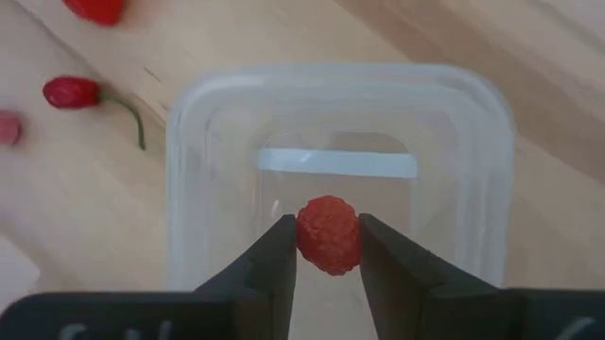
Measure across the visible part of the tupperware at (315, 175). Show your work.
True size ≈ 18.5 cm
Opposite edges: (167, 178), (511, 172)
Apparent size = sqrt((511 - 167)^2 + (178 - 172)^2) = 344 px
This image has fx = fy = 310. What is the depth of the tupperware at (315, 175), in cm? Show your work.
Distance from the camera = focal length * true size / apparent size = 310 * 18.5 / 344 = 16.7 cm
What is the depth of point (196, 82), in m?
0.173
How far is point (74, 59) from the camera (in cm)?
18.8
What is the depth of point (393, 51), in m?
0.151
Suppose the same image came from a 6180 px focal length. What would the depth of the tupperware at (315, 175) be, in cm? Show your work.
Distance from the camera = focal length * true size / apparent size = 6180 * 18.5 / 344 = 332.4 cm
